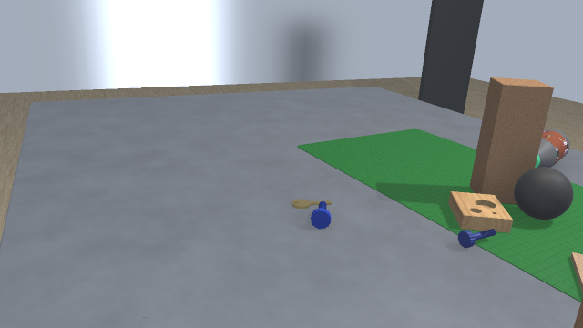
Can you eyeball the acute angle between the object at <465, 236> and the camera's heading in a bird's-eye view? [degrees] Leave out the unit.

63

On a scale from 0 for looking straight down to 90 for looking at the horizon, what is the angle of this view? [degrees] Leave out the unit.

70

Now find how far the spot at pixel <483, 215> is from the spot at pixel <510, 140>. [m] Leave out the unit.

0.120

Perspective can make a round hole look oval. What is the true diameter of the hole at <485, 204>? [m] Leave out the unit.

0.025

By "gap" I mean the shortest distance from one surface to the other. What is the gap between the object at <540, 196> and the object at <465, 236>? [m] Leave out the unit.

0.076

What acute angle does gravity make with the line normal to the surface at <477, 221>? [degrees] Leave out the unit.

90

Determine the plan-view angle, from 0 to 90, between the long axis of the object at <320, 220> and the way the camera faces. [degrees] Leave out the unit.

6

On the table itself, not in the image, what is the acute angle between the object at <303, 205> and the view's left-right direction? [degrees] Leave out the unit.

9

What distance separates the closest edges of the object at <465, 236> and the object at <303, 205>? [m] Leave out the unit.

0.161

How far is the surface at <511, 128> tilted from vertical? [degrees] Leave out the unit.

0

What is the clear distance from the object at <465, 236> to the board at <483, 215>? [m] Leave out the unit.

0.018

